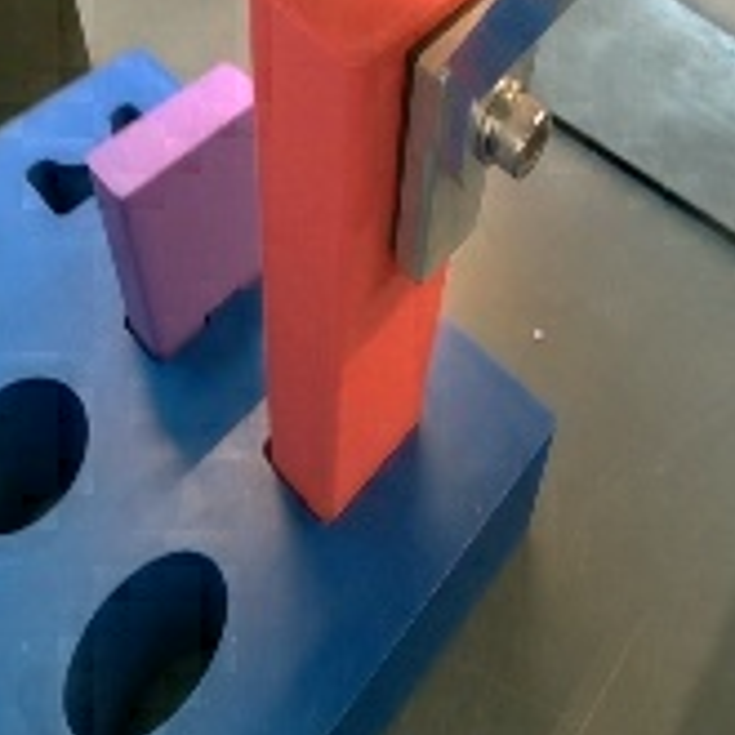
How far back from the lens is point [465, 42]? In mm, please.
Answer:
The estimated depth of point [465, 42] from the camera is 109mm.
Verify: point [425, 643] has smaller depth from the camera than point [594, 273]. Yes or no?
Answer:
yes
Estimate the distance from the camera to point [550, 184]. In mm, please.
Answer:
Judging by eye, point [550, 184] is 336mm from the camera.
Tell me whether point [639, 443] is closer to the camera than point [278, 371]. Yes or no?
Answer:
no
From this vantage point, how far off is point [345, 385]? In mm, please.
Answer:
Point [345, 385] is at a depth of 162mm.
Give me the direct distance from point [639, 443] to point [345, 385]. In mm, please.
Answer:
In the real scene, point [639, 443] and point [345, 385] are separated by 150mm, point to point.
